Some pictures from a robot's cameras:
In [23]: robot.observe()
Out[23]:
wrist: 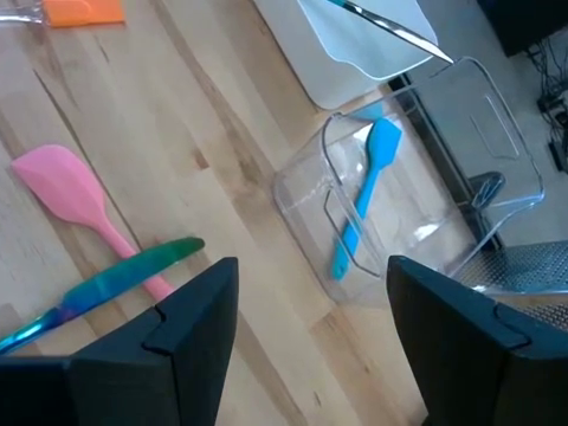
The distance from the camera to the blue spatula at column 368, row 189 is 0.414 meters.
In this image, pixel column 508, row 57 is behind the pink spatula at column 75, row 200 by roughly 2.115 meters.
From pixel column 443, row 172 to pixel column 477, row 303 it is 0.447 meters.
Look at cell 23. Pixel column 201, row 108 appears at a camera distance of 0.353 meters.
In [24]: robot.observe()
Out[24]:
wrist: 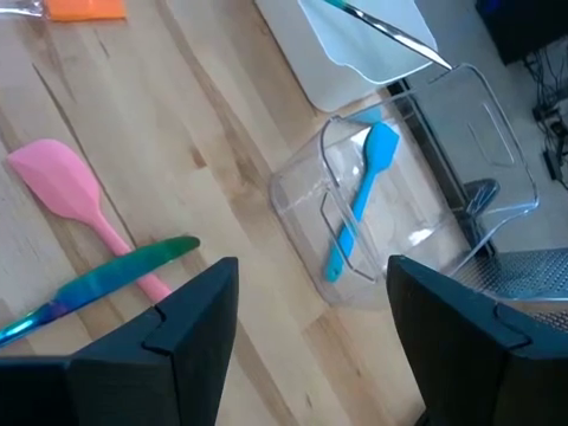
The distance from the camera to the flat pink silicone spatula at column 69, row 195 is 0.279 meters.
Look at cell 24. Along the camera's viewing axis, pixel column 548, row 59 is 2.533 meters out.
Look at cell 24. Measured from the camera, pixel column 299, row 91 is 0.415 meters away.
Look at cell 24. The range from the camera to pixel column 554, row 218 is 2.258 meters.
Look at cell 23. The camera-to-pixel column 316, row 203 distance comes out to 0.387 meters.
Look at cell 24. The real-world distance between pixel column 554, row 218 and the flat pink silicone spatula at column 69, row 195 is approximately 2.646 meters.
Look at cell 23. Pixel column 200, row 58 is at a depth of 0.365 meters.
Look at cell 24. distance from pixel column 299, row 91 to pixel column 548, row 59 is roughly 2.886 meters
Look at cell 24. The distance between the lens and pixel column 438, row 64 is 0.417 meters.
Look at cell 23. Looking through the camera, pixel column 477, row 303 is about 0.077 meters away.
